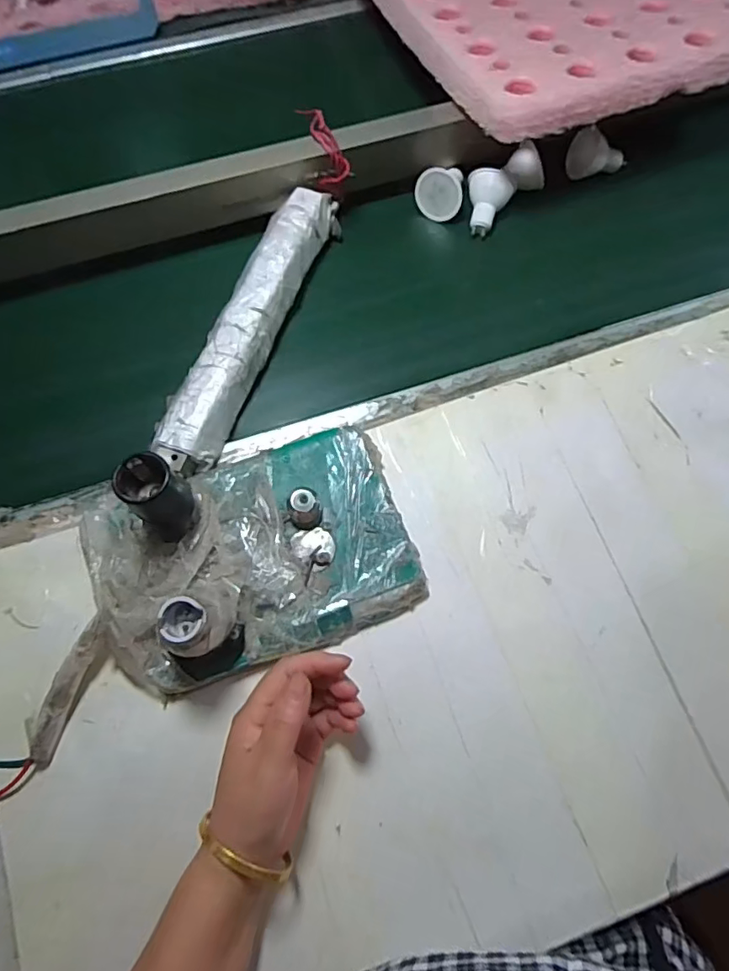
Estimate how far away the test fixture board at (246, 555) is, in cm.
39.9
